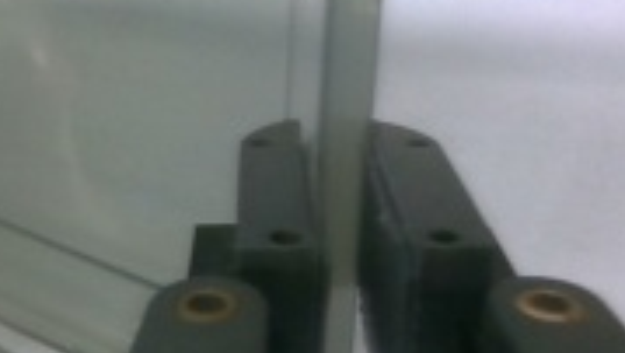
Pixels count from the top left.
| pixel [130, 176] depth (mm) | 187 |
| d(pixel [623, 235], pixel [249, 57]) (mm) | 97 |
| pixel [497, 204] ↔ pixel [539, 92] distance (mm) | 26 |
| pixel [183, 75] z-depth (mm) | 197 |
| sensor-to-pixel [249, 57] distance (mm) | 191 |
